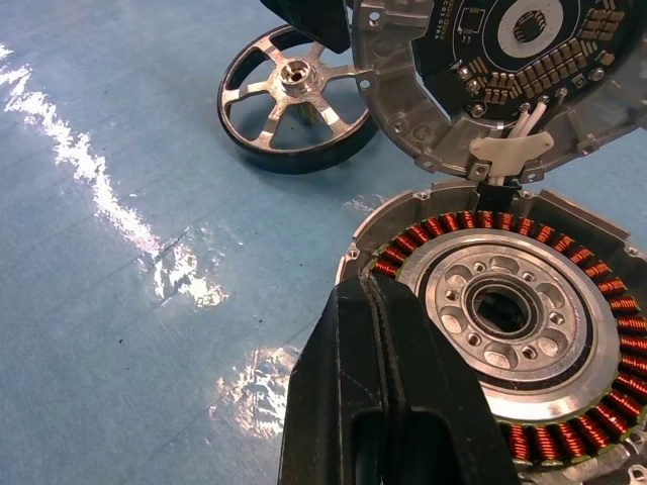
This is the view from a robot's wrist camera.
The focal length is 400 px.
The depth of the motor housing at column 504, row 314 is 12.6 centimetres.
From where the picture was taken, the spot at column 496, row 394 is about 10.4 centimetres away.
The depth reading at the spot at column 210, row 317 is 15.3 centimetres.
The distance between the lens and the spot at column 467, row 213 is 14.1 centimetres.
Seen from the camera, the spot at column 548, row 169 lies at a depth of 13.4 centimetres.
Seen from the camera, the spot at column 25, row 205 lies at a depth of 19.4 centimetres.
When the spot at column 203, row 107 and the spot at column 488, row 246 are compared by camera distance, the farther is the spot at column 203, row 107.
